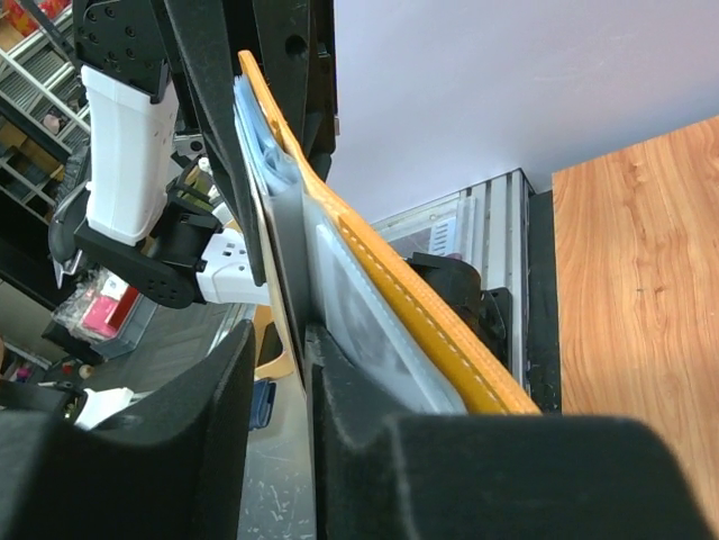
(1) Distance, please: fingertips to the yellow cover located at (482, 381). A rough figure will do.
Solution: 74mm.
